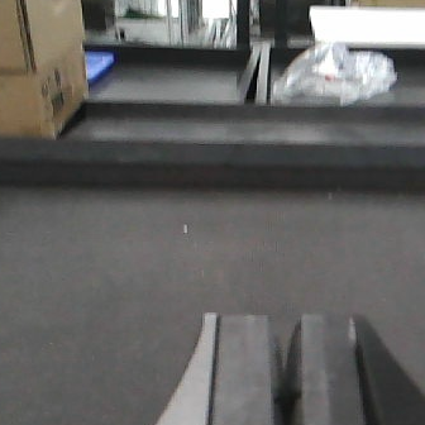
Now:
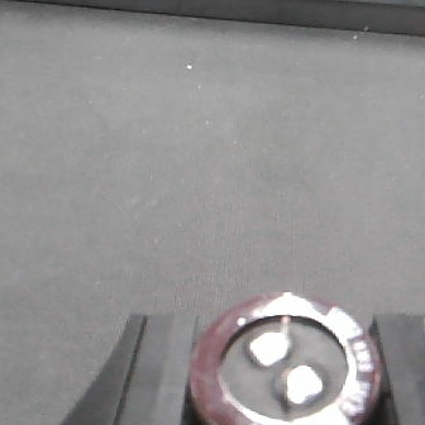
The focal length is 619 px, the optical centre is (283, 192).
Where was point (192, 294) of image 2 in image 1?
hidden
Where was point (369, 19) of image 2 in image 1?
[341, 181]
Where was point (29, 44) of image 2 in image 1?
[44, 220]
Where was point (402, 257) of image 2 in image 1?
hidden
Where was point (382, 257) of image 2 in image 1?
hidden
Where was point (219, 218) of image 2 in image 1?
hidden
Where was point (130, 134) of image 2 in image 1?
[133, 288]
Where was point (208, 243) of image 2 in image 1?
hidden
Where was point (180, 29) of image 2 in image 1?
[176, 200]
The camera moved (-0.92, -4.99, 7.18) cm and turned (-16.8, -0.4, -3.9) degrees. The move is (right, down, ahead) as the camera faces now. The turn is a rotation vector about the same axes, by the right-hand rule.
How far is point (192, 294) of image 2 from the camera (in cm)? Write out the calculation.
Match in image 1: hidden, so can't triangulate
Depth ≈ 47.4 cm
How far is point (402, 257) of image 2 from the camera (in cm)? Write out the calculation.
Match in image 1: hidden, so can't triangulate
Depth ≈ 51.6 cm
